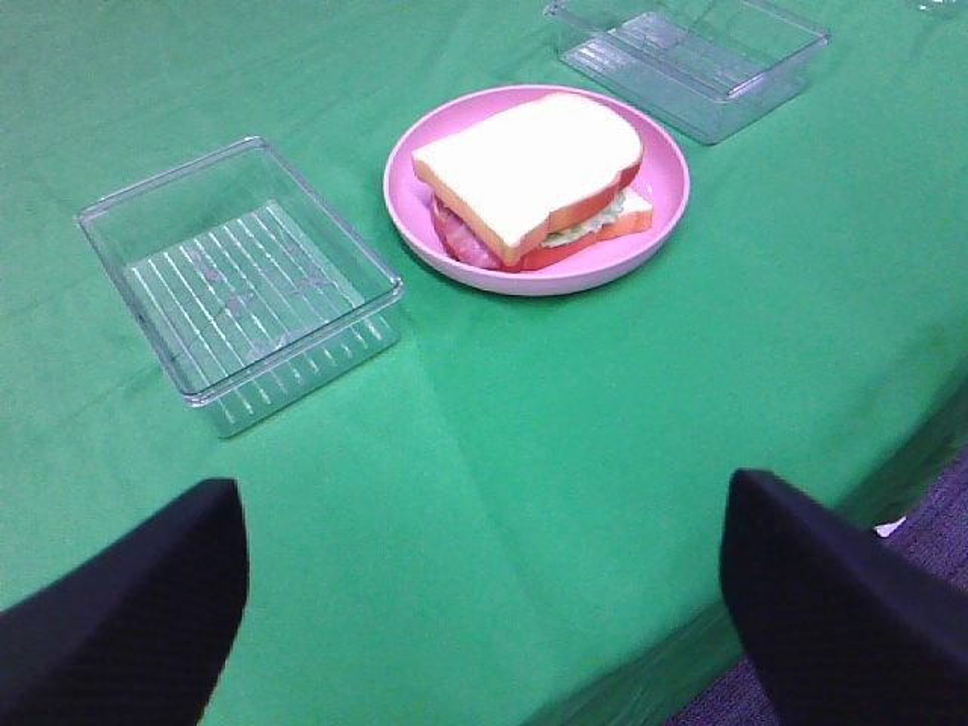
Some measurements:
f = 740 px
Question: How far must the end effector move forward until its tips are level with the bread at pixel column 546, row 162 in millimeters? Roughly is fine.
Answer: 396

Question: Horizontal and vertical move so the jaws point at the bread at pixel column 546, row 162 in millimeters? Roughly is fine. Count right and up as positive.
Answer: (+49, +1)

